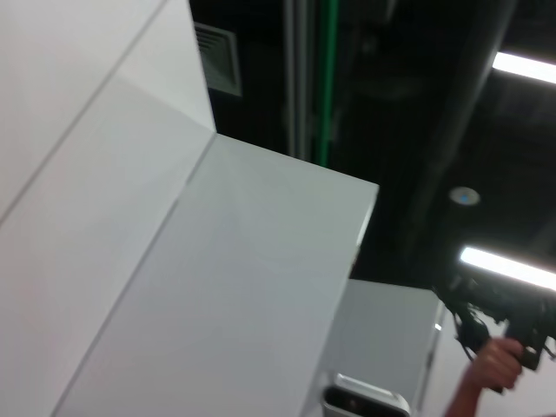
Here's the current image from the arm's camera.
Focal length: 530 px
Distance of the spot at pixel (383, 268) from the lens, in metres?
5.26
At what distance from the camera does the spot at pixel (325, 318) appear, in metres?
1.00
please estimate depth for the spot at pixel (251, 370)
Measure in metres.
0.96
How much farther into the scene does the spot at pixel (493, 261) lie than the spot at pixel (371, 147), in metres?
0.57
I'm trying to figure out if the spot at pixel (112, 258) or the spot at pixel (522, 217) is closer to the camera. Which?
spot at pixel (112, 258)
